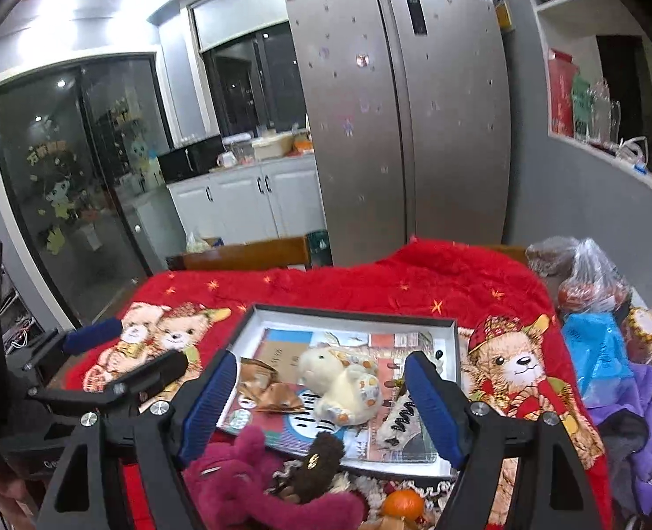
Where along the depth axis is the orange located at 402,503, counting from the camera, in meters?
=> 0.158
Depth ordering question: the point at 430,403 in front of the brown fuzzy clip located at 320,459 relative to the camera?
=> Yep
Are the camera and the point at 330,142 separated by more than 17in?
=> Yep
